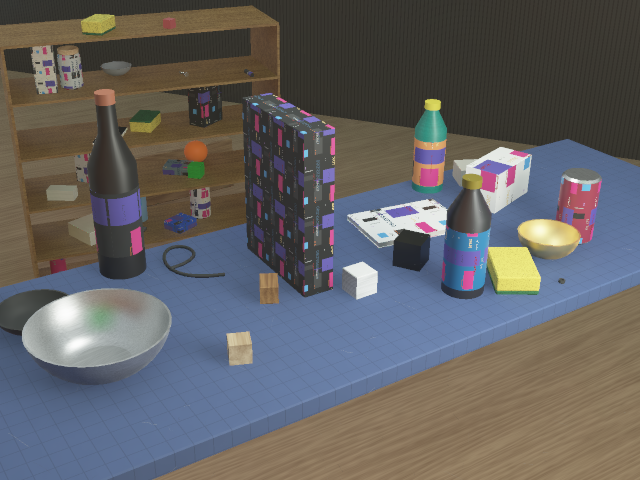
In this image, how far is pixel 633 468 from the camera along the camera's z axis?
2.155m

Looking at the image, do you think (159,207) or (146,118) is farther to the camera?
(159,207)

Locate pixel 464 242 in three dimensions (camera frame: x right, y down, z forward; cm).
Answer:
(21.8, 0.4, 131.4)

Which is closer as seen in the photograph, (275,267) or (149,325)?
(149,325)

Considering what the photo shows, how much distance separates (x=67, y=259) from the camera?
310.7 cm

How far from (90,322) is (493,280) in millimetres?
624

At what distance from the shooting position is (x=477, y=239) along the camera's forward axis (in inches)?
51.67

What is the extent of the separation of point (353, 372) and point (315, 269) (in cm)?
21.8

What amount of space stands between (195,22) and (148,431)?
1872 millimetres

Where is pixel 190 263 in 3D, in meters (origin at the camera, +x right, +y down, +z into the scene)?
(-0.217, 0.039, 1.456)

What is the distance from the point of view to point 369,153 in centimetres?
405.5

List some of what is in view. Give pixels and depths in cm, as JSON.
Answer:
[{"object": "cube", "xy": [239, 348], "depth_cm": 118.6}, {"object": "box", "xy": [502, 176], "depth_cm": 161.7}]

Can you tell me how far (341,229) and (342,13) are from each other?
290.1 cm

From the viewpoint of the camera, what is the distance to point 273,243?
140.9cm

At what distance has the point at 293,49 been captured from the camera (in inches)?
175.08

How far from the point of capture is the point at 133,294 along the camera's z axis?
124.8 centimetres

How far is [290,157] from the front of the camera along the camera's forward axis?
1.288m

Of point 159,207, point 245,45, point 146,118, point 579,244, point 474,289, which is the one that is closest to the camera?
point 474,289
